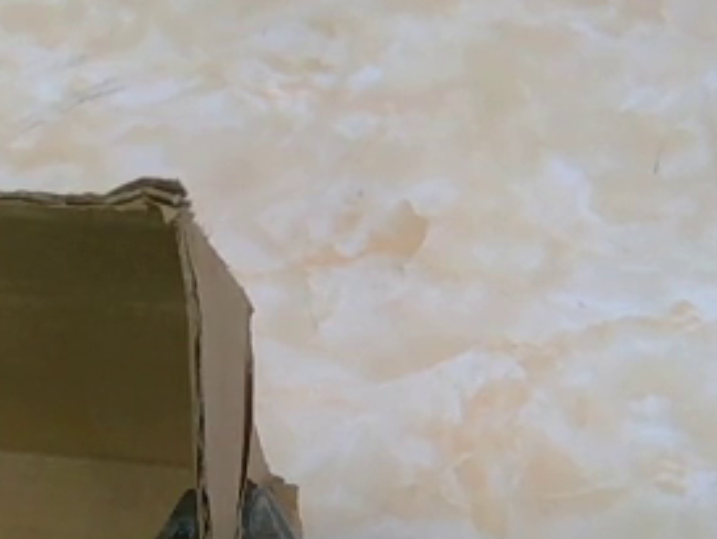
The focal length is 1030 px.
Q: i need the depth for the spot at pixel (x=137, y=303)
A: About 16.2 cm
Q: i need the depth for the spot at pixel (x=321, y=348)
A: About 27.1 cm
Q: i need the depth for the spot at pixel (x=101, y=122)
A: About 32.4 cm
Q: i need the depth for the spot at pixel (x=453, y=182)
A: About 31.0 cm
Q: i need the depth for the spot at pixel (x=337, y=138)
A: About 32.0 cm
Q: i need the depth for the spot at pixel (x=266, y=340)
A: About 27.3 cm
